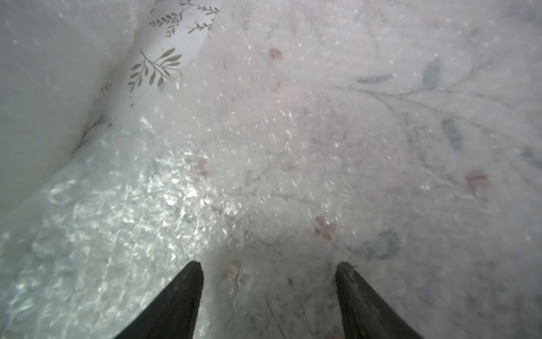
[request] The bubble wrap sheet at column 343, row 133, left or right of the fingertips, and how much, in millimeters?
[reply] right: 47
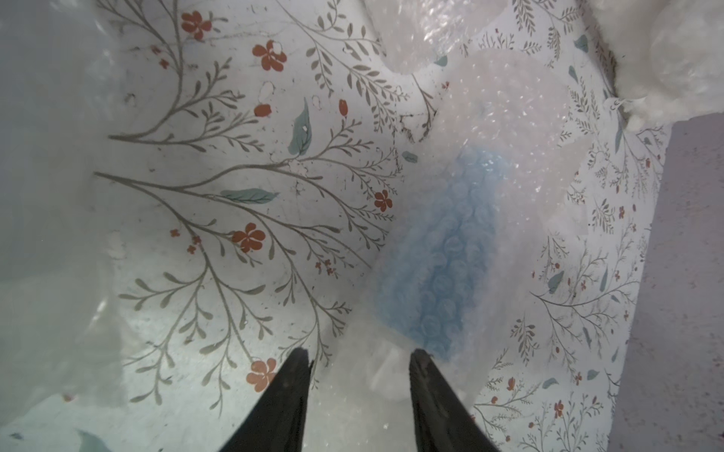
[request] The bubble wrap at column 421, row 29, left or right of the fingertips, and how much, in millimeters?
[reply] right: 39
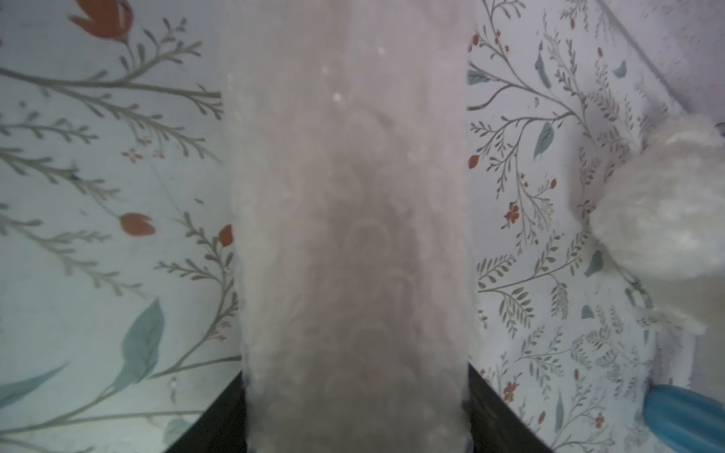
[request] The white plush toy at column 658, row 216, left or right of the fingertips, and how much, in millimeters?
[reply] right: 175
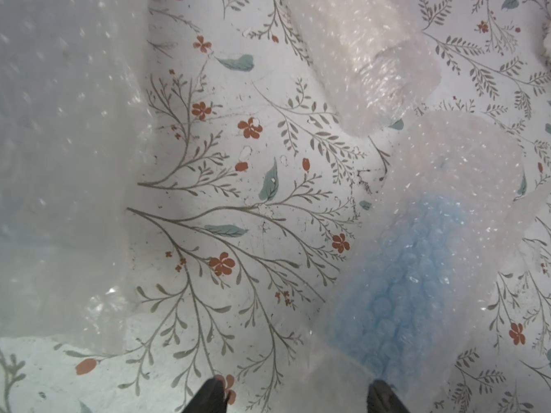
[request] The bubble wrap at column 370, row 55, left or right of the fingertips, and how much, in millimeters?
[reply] right: 46
